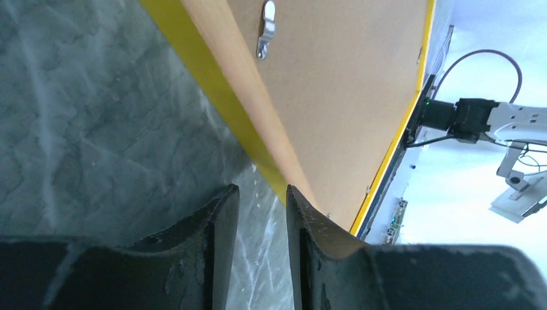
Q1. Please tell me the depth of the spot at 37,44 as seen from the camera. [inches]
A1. Roughly 2.7 inches

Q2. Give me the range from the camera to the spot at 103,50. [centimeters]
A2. Roughly 8.0 centimeters

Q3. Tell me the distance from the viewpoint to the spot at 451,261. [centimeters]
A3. Roughly 3.2 centimeters

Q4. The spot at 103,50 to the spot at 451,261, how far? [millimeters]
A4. Roughly 95 millimeters

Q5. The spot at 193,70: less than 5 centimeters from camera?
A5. No

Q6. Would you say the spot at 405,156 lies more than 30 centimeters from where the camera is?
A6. Yes

